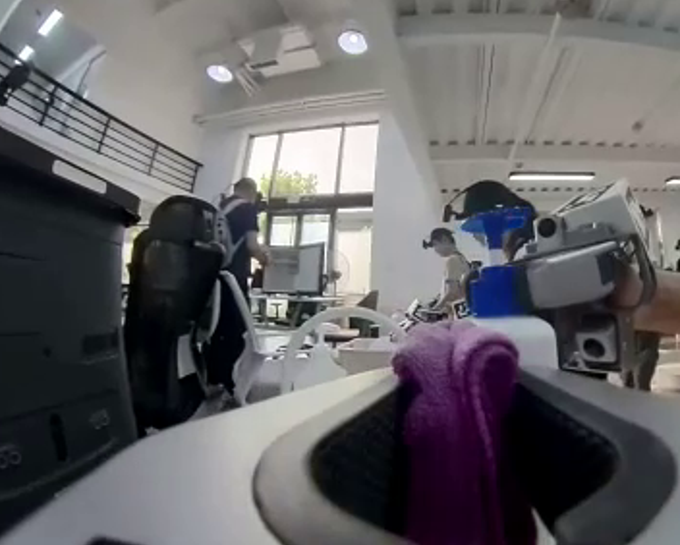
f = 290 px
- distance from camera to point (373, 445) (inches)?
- That's 3.1 inches.
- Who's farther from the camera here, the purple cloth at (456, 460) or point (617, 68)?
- Point (617, 68), it's more distant.
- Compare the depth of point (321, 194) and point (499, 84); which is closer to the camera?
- It's point (499, 84).
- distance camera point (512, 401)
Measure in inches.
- Point (512, 401) sits about 3.0 inches away.
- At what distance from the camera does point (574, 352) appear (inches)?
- Around 6.8 inches.
